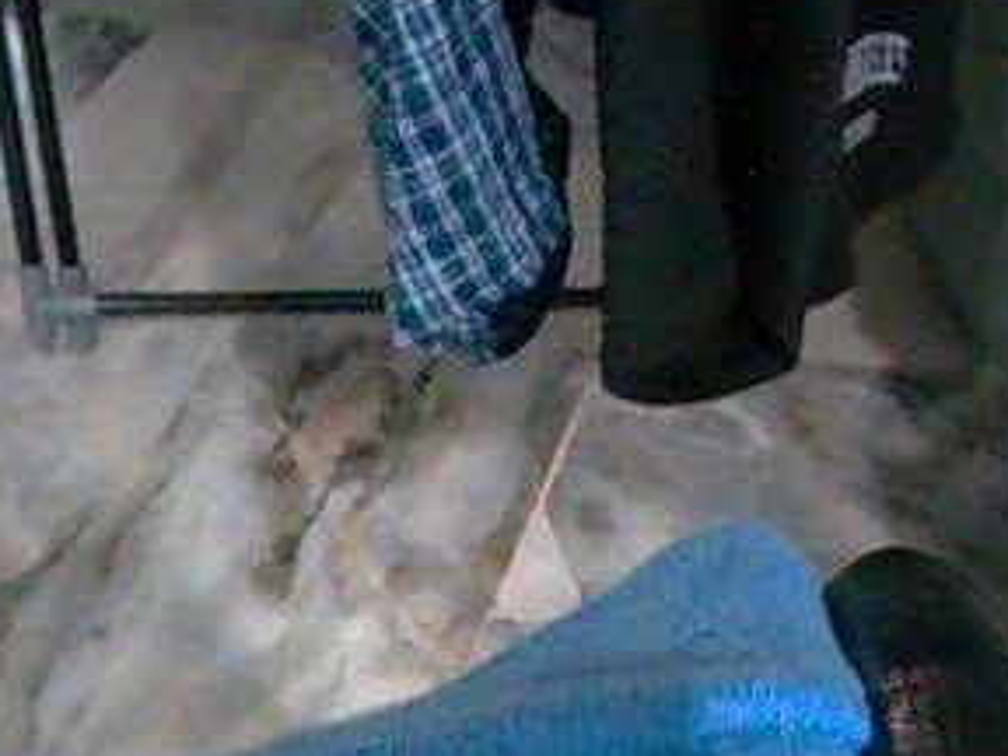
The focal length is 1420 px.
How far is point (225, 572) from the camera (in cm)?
100.9
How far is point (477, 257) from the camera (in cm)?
59.5
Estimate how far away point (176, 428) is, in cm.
110.1
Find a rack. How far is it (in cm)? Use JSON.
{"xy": [68, 313], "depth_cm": 110.5}
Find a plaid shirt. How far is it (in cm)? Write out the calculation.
Pixel: (470, 201)
Edges: (357, 64), (513, 43)
Size in the image = sqrt((513 - 357)**2 + (64 - 43)**2) = 157 px
Real size ~ 6.2 cm
Depth = focal length * real size / size in the image = 1420 * 6.2 / 157 = 56.1 cm
